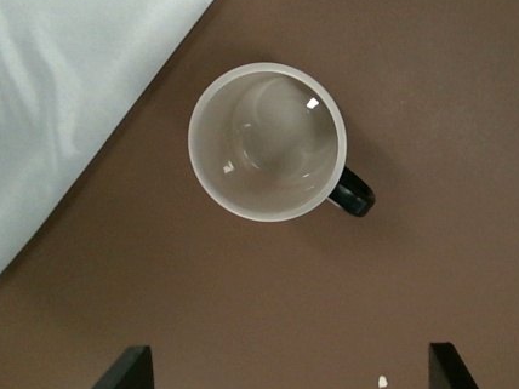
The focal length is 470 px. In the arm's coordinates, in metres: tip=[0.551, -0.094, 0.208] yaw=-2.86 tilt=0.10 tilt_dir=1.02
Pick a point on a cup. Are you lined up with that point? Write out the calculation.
Cup: at (267, 136)
Where the gripper would land: (325, 208)
Gap right in the picture ≈ -0.044 m
Gap up in the picture ≈ 0.056 m
Picture right, in the arm's axes = (cos(yaw), sin(yaw)) = (cos(-2.86), sin(-2.86)) = (-0.961, -0.278)
Picture up, in the arm's axes = (-sin(yaw), cos(yaw)) = (0.278, -0.961)
Move = gap right × picture right + gap up × picture up = -0.044 × (-0.961, -0.278) + 0.056 × (0.278, -0.961) = (0.058, -0.042) m
New position = tip + move = (0.551, -0.094) + (0.058, -0.042) = (0.609, -0.136) m
Distance to move = √(0.058² + (-0.042)²) = 0.072 m
Lined up (within 0.02 m)? 0.072 ≥ 0.02, so no
